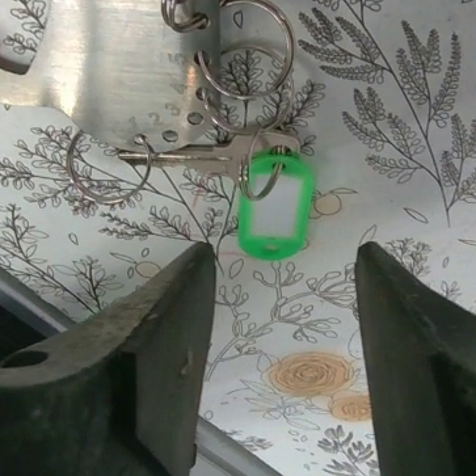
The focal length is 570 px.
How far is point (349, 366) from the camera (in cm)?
25.0
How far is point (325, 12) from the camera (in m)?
0.138
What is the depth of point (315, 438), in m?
0.299
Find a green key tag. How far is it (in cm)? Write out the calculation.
Position in the image: (272, 217)
Edges: (239, 199), (308, 213)
Size in the image = sqrt((308 - 239)^2 + (213 - 199)^2) = 70 px
Real size ≈ 2.2 cm
Distance = focal length * real size / size in the image = 570 * 2.2 / 70 = 17.9 cm
